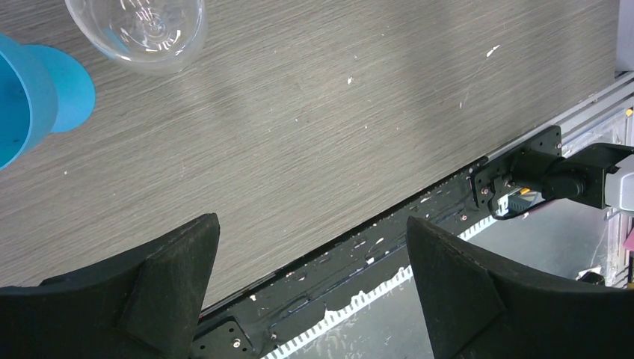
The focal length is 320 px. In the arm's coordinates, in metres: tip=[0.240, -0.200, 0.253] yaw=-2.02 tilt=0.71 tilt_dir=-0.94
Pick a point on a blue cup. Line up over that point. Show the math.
Blue cup: at (47, 87)
Going straight down, the gripper lands at: (232, 146)
Gap right in the picture ≈ -0.121 m
Gap up in the picture ≈ 0.060 m
Picture right, in the arm's axes = (cos(yaw), sin(yaw)) = (cos(-2.02), sin(-2.02)) = (-0.434, -0.901)
Picture up, in the arm's axes = (-sin(yaw), cos(yaw)) = (0.901, -0.434)
Move = gap right × picture right + gap up × picture up = -0.121 × (-0.434, -0.901) + 0.060 × (0.901, -0.434) = (0.107, 0.083) m
Goal = tip + move = (0.240, -0.200) + (0.107, 0.083) = (0.347, -0.117) m
Length of the move = √(0.107² + 0.083²) = 0.135 m
Lined up before moving (within 0.02 m)? 0.135 ≥ 0.02, so no
